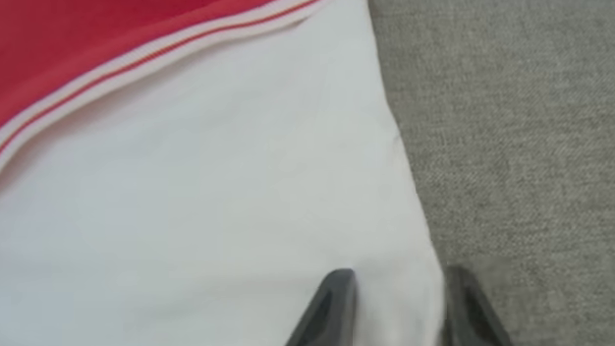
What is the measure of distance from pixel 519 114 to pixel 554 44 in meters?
0.030

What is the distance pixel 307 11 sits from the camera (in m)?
0.161

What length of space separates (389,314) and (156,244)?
0.204 feet

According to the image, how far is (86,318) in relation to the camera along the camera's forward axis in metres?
0.120

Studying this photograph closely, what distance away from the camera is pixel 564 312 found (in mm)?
80

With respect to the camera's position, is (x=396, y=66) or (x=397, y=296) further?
(x=396, y=66)

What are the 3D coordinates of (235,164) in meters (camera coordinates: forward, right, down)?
(0.138, -0.018, -0.002)

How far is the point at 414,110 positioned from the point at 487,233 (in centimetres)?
4.4

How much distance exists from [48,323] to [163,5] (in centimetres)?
9.7

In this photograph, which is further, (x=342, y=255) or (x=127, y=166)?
(x=127, y=166)

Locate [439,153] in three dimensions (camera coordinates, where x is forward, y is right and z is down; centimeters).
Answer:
(11.6, 3.2, -0.5)

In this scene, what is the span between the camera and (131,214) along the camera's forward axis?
13.6 cm

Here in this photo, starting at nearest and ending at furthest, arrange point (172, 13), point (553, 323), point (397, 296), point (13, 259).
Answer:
point (553, 323), point (397, 296), point (13, 259), point (172, 13)

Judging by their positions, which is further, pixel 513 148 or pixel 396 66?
pixel 396 66

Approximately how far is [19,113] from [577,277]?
0.155 meters

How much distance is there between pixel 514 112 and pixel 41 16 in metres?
0.134

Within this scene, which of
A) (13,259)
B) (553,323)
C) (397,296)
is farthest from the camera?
(13,259)

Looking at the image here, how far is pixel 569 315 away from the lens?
80 millimetres

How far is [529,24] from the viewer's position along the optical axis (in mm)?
139

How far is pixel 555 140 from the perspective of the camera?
108 millimetres

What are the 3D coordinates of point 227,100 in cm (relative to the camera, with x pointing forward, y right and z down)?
(15.2, -2.2, -2.0)

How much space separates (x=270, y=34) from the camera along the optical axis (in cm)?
16.2

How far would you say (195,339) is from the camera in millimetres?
109
